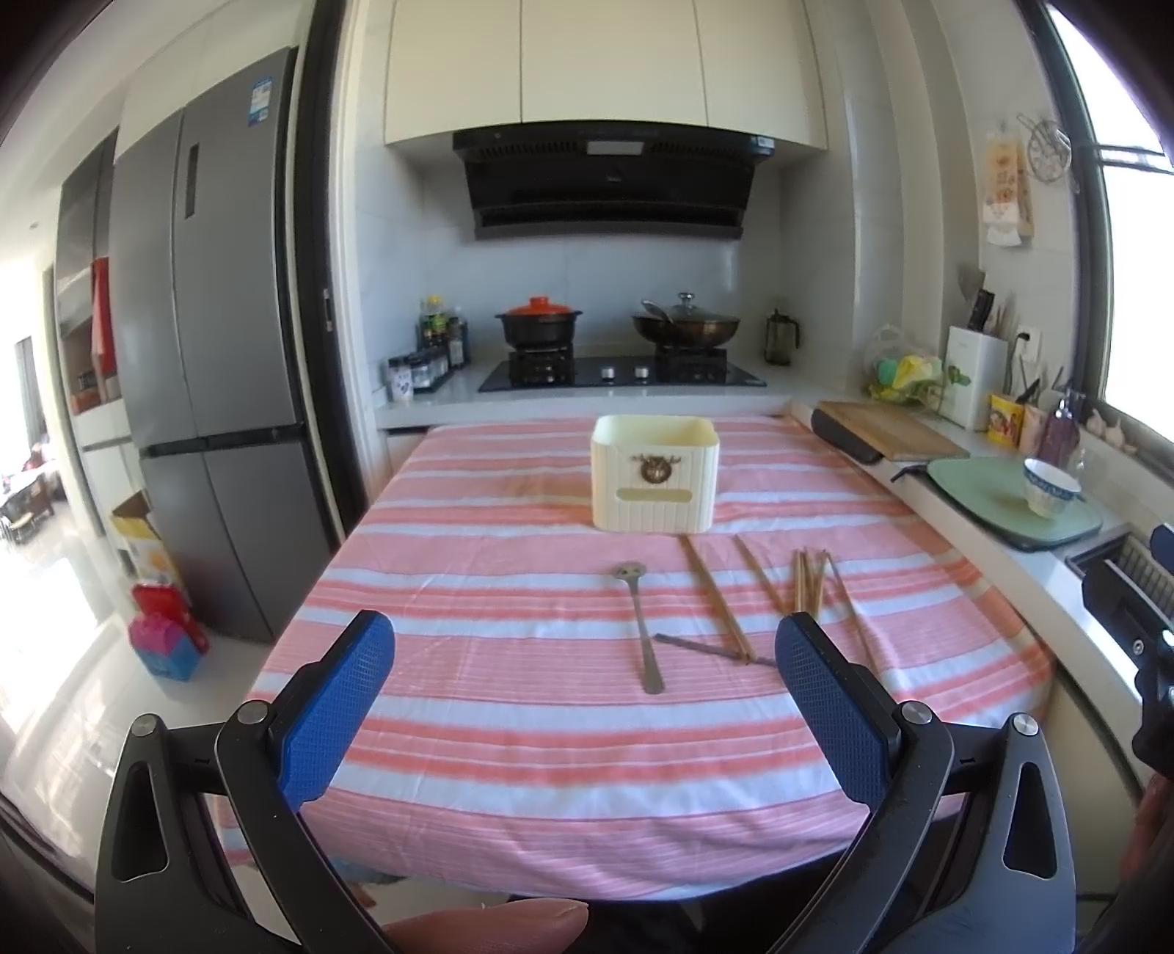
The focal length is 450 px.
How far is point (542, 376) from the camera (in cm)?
119.1
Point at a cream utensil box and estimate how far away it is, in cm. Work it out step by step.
Location: (654, 465)
Opposite edges: (592, 472), (716, 475)
Span in the image = sqrt((716 - 592)^2 + (475 - 472)^2) = 124 px
Actual span ≈ 15.6 cm
Distance = focal length * actual span / span in the image = 450 * 15.6 / 124 = 56.6 cm
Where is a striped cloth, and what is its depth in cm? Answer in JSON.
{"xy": [511, 756], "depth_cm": 29.4}
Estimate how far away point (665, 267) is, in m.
1.403
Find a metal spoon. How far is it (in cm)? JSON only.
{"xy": [629, 571], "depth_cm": 51.2}
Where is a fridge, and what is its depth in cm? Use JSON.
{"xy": [218, 409], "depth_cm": 91.8}
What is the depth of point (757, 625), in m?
0.419
